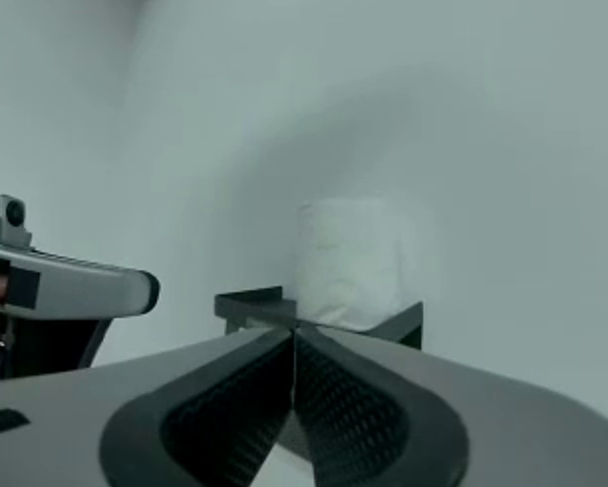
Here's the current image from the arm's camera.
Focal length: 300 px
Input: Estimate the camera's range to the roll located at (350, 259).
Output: 219 millimeters.
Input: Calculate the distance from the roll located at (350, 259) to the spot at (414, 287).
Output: 90 millimeters.
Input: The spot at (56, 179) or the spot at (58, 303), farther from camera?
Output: The spot at (56, 179).
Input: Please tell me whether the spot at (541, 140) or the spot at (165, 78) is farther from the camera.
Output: The spot at (165, 78).
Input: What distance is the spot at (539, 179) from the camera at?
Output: 199 millimeters.
